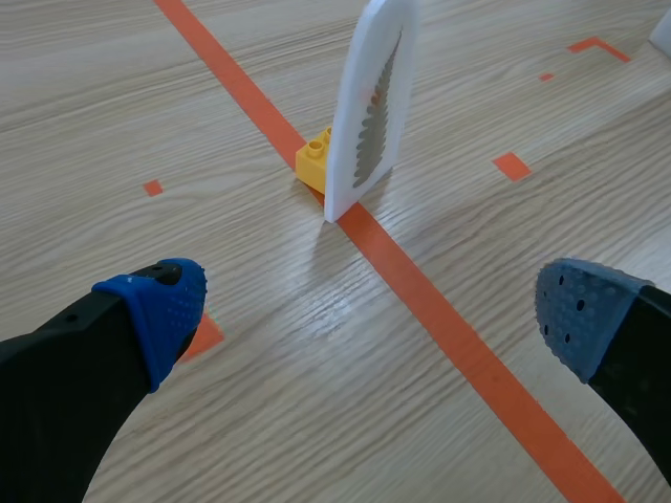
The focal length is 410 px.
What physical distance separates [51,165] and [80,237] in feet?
0.18

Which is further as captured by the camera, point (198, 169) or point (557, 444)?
point (198, 169)

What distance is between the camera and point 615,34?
38.4 cm

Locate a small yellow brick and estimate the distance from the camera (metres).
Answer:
(314, 162), 0.220 metres

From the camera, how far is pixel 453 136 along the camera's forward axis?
0.28 meters

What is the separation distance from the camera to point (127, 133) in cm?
24.5

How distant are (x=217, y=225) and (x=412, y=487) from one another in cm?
15.2

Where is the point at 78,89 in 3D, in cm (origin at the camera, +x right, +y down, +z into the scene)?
(-16.7, -10.9, 26.1)

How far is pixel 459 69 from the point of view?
322 mm

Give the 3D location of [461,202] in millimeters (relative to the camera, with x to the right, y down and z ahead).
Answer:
(73, -34, 244)

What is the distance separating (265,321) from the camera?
0.19m

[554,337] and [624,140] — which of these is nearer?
[554,337]

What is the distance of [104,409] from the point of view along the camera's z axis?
7.8 centimetres

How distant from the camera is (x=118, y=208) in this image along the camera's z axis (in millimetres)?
215

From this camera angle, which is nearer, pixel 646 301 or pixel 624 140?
pixel 646 301

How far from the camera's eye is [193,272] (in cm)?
10.4

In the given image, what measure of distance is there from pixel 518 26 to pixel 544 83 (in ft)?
0.28

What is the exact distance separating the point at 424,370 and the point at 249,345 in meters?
0.08
